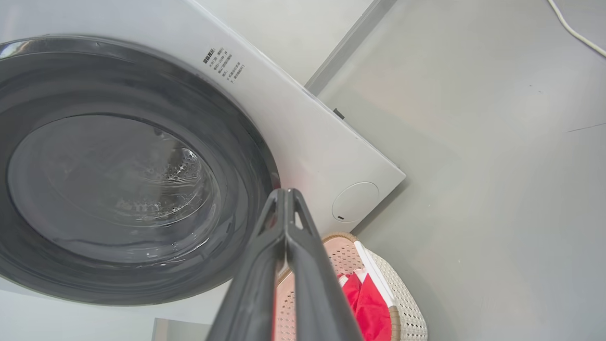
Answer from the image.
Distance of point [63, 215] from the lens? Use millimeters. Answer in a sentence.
Relative to the camera, point [63, 215] sits at a depth of 405 mm.
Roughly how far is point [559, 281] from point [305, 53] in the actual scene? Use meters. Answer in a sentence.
The distance of point [559, 281] from point [305, 53] is about 0.903 m.
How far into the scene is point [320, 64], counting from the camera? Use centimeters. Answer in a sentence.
The estimated depth of point [320, 64] from the camera is 98.0 cm.
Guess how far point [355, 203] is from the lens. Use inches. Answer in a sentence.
From where the picture was taken, point [355, 203] is about 21.6 in away.
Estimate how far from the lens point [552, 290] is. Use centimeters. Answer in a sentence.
In this image, the depth of point [552, 290] is roughly 32.9 cm.
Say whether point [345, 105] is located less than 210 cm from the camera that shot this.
Yes
